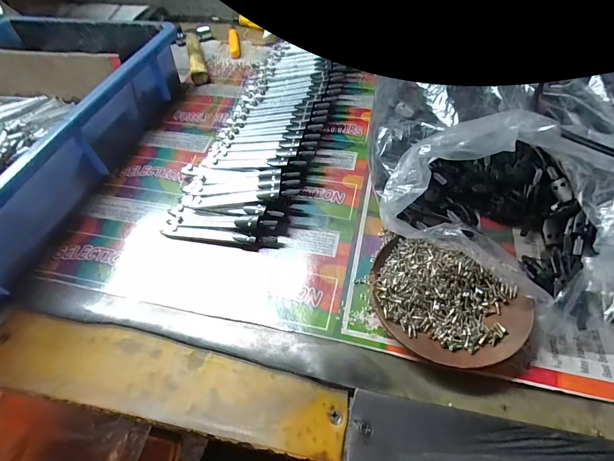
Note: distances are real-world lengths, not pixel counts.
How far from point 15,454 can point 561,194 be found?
0.673m

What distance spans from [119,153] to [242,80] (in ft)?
0.669

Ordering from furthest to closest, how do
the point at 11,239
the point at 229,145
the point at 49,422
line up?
1. the point at 49,422
2. the point at 229,145
3. the point at 11,239

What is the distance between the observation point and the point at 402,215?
0.971 ft

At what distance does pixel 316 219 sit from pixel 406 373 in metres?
0.155

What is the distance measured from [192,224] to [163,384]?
0.142 meters

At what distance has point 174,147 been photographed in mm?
398

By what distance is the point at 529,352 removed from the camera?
0.785 ft

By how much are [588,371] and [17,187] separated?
455 mm

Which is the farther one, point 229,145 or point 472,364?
point 229,145

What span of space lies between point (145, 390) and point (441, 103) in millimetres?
369

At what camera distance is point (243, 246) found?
30.5cm

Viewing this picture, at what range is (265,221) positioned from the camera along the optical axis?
0.301 meters

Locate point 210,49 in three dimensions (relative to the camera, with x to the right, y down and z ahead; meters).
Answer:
(-0.157, -0.296, 0.545)

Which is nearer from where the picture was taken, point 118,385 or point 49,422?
point 118,385

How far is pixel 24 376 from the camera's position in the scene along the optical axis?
0.256 metres

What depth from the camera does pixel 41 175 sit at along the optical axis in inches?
11.60

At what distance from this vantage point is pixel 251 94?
439 millimetres

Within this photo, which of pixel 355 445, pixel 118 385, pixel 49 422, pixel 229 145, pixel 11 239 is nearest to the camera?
pixel 355 445

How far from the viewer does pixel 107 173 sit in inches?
14.52

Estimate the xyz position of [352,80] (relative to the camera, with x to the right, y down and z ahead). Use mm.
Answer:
(62, -208, 463)

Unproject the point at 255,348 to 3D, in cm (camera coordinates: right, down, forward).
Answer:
(-3.8, 8.8, 24.8)

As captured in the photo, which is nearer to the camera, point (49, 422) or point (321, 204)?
point (321, 204)
